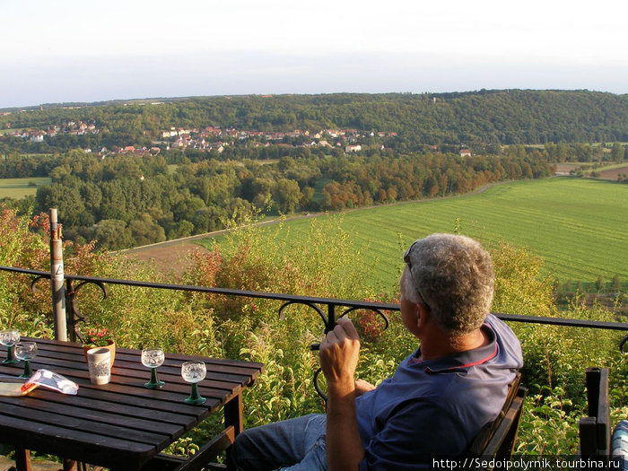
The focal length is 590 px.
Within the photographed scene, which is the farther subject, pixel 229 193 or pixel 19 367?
pixel 229 193

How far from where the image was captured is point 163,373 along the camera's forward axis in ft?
7.25

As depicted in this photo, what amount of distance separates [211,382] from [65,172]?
38.7m

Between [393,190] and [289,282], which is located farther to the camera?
[393,190]

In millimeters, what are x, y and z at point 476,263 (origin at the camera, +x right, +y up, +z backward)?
(399, -68, -1443)

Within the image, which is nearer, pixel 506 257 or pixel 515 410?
pixel 515 410

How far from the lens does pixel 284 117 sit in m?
64.1

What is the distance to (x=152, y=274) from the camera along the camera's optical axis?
12.4m

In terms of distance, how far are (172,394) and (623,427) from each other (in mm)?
1439

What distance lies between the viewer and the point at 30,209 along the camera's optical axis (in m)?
8.29

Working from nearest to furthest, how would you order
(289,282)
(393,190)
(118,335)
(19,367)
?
1. (19,367)
2. (118,335)
3. (289,282)
4. (393,190)

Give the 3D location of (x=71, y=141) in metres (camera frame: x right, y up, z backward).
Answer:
(-20.40, 7.92, -49.56)

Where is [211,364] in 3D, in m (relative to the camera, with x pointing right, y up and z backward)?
(-0.40, -0.50, -2.28)

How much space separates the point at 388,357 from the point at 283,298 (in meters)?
6.16

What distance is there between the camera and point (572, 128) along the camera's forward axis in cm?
6228

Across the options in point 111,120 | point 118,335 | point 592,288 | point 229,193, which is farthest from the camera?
point 111,120

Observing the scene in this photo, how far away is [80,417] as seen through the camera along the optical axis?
1863mm

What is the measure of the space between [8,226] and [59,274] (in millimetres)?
5532

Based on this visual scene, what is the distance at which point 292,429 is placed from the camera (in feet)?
6.41

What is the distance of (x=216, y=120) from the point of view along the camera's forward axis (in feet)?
207

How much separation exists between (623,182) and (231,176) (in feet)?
104

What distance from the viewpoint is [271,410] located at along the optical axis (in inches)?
118

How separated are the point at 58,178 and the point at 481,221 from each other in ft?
87.1
